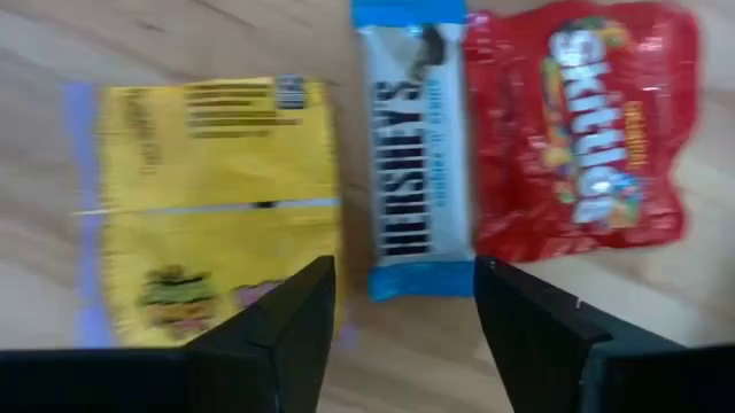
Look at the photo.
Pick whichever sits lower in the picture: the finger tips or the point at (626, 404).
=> the point at (626, 404)
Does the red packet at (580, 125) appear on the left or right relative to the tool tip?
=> right
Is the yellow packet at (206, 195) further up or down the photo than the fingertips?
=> up
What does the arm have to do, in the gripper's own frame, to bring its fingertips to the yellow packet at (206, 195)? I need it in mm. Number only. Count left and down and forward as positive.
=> (60, -21, 6)
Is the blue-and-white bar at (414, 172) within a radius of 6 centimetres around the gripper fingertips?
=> yes
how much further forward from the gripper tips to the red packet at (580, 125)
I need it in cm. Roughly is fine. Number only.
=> 2
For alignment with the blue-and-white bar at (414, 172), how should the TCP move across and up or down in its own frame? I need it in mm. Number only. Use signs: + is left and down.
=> (-1, -26)
